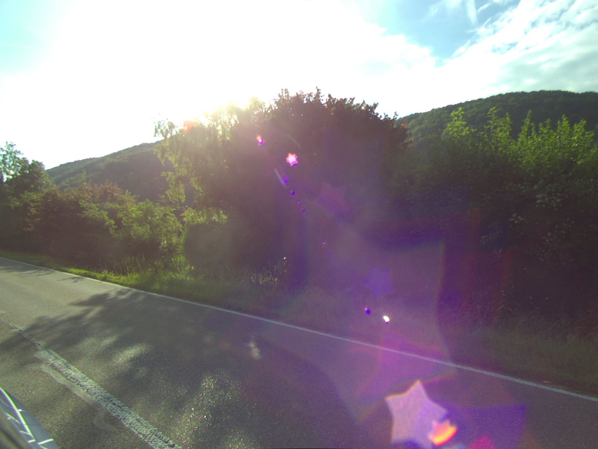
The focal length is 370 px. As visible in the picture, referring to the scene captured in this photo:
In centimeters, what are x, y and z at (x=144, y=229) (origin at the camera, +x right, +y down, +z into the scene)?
(-884, 28, 2165)

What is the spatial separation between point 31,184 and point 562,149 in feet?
198

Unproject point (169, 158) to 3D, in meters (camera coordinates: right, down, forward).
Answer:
(-7.52, -3.72, 21.95)

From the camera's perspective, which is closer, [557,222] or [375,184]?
[557,222]

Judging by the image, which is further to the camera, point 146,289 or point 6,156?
point 6,156

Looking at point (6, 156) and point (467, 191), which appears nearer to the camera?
point (467, 191)

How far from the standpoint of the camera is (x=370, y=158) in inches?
443

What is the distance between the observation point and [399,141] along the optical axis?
1235 centimetres

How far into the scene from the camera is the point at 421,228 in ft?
29.0

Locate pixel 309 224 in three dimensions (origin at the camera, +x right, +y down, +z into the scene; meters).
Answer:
(0.31, 0.00, 11.11)

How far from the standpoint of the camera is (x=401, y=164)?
10484mm

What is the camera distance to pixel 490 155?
26.3 ft

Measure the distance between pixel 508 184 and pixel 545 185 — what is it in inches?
59.2

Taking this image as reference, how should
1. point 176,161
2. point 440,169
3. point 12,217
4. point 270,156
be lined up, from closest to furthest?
point 440,169 → point 270,156 → point 176,161 → point 12,217

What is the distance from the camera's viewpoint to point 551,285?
7.63m

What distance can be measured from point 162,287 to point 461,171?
759cm

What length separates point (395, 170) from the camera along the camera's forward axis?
1054 cm

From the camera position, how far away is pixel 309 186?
1224cm

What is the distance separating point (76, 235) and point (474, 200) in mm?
21631

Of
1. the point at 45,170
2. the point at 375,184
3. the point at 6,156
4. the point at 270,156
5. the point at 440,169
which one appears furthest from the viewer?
the point at 45,170

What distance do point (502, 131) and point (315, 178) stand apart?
5312mm

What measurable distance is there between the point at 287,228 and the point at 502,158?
19.7 ft

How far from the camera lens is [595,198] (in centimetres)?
670
